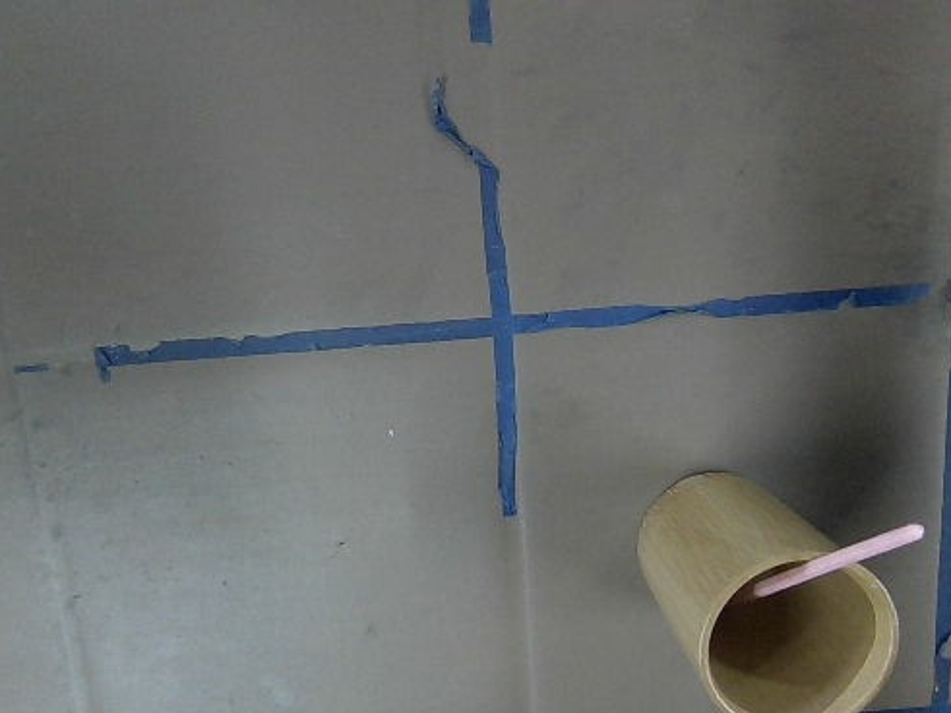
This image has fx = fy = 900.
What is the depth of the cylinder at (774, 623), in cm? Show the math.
Real size ≈ 14.2 cm
Edges: (643, 519), (870, 700)
Apparent size = √((870 - 643)² + (700 - 519)²) = 290 px
Depth = focal length · real size / apparent size = 900 · 14.2 / 290 = 44.1 cm
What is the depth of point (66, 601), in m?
0.48
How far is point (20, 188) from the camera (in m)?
0.44
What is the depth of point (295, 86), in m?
0.43
